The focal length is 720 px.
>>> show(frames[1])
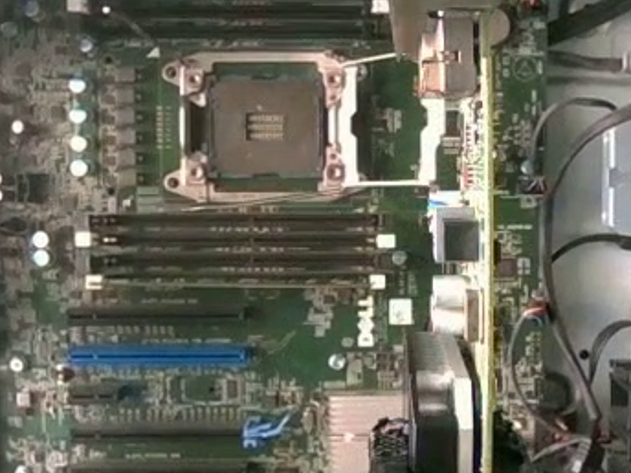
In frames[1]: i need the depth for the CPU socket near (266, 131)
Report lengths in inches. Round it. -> 15 inches
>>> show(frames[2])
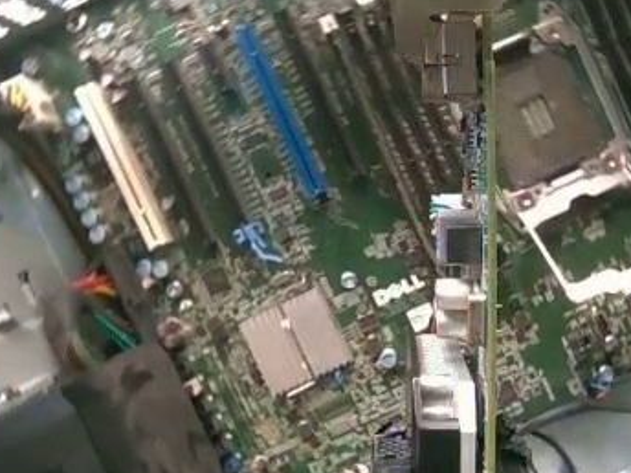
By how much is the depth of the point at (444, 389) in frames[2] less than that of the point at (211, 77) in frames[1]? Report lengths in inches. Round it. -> 9 inches
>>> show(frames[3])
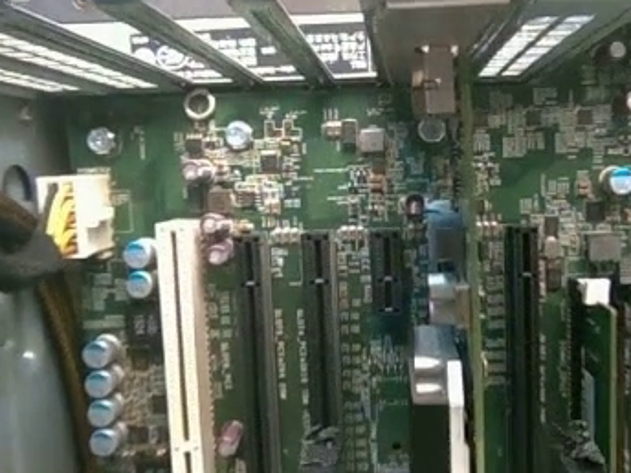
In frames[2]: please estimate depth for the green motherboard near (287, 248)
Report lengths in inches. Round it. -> 15 inches
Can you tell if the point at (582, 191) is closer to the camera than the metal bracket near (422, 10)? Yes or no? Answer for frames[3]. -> No
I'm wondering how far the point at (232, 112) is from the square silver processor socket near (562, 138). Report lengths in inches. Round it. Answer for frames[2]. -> 7 inches
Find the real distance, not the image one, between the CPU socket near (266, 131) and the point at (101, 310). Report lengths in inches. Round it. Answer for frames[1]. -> 5 inches
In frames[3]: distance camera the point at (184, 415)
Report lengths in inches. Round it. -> 9 inches
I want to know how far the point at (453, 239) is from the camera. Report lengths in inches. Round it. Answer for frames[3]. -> 6 inches
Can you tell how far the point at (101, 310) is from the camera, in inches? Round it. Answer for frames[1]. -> 15 inches
